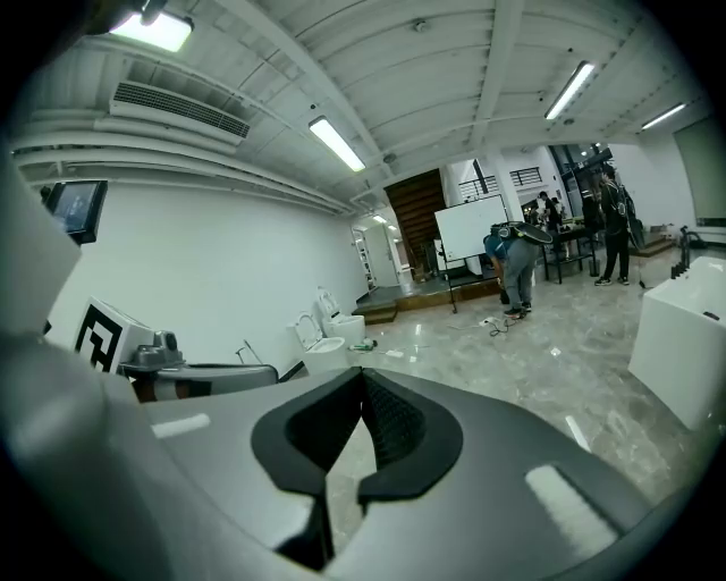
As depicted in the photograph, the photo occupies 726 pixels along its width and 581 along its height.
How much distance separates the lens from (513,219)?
2.370 m

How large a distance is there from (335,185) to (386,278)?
304.2 centimetres

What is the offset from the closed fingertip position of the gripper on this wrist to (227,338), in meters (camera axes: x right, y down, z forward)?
(-1.379, 0.512, 1.312)

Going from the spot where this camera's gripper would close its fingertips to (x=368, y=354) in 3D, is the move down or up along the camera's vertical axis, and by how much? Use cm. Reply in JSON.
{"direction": "down", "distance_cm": 87.8}

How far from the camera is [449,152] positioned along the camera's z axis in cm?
260.3

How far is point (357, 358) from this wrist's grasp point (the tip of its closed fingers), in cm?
220.6

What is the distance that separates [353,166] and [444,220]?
5.417ft

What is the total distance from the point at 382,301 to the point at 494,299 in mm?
2175

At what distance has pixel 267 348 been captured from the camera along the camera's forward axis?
181.2 centimetres

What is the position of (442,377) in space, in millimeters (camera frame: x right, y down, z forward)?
(691, 831, 1318)

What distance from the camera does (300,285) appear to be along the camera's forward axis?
2.566 m

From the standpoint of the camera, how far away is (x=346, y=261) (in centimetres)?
410.1

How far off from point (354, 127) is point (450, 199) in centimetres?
281.8

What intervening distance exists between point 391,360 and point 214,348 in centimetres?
185.6

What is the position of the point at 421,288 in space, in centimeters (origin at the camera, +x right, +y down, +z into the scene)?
(127.8, 13.0, 372.1)

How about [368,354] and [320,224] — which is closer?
[368,354]

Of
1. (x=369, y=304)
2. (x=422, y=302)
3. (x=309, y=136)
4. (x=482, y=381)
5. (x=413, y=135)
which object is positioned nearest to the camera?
(x=482, y=381)

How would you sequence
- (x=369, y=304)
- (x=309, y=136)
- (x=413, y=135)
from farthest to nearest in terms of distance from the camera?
(x=369, y=304) → (x=413, y=135) → (x=309, y=136)

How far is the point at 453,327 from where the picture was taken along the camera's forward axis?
214.2cm

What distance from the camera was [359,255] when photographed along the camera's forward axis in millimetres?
4826

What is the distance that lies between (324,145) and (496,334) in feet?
10.283

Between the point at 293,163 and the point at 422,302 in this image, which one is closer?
the point at 293,163

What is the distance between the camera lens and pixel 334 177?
110.68 inches

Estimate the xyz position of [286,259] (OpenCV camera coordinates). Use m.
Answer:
(-1.159, -0.353, 2.405)

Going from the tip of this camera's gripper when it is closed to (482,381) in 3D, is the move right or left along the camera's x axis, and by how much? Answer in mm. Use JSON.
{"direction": "right", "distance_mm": 946}

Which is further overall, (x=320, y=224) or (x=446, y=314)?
(x=320, y=224)

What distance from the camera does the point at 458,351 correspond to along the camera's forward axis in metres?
1.601
